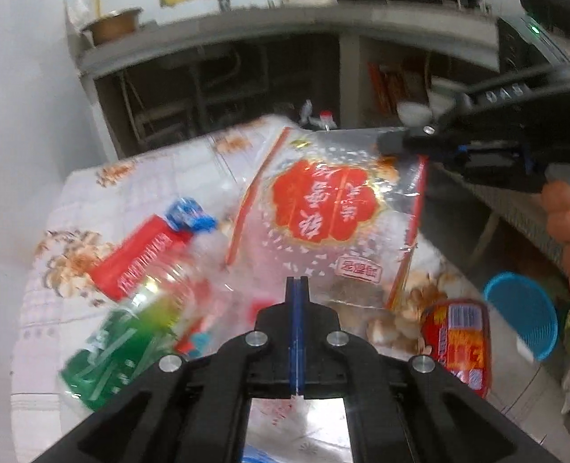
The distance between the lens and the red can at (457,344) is 155 mm.
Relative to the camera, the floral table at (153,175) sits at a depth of 493 mm.
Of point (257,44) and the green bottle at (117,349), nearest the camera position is the green bottle at (117,349).
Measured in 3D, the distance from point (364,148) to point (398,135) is 34 mm.
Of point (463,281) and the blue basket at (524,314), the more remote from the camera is the blue basket at (524,314).
